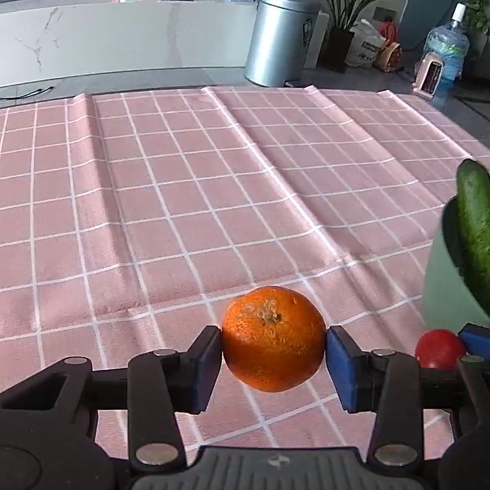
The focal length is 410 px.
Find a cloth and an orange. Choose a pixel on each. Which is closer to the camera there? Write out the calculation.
Cloth: at (7, 242), depth ≈ 26.8 cm
Orange: at (274, 328), depth ≈ 14.3 cm
Comparison: 14.3 < 26.8
Closer: orange
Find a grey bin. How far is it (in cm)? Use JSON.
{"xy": [286, 16], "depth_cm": 144.1}
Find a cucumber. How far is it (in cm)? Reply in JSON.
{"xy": [480, 203], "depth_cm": 27.3}
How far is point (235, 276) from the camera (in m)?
0.30
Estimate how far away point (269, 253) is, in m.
0.32
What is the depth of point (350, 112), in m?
0.58
